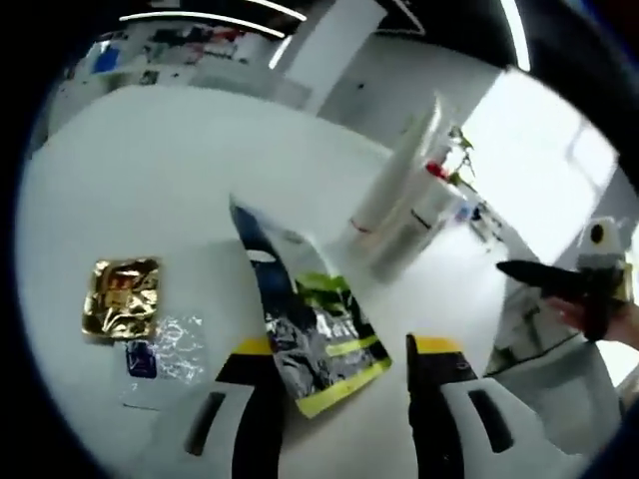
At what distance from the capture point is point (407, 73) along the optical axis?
78.34 inches

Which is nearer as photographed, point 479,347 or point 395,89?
point 479,347

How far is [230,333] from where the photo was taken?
113 millimetres

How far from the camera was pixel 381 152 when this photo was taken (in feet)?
3.397

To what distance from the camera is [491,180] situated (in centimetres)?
169.8

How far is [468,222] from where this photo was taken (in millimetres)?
887

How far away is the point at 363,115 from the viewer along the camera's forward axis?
2.530 metres

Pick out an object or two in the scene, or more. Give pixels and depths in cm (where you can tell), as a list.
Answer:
- gold sachet (122, 296)
- white tube (395, 184): 18.7 cm
- white table (149, 181)
- red pump (436, 171): 20.9 cm

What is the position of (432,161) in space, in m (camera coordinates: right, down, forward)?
(0.105, -0.096, 0.211)

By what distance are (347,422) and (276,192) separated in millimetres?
255

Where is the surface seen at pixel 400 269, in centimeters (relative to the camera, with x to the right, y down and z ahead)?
(6.5, 2.6, 22.0)

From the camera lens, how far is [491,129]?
1.564 metres

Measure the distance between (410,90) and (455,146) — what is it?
270.9 centimetres

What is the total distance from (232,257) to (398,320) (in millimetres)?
164

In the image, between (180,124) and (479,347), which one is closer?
(479,347)

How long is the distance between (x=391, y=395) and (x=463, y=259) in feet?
1.344

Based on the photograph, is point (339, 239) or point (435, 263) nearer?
point (339, 239)

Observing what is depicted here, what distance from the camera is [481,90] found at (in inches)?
58.67
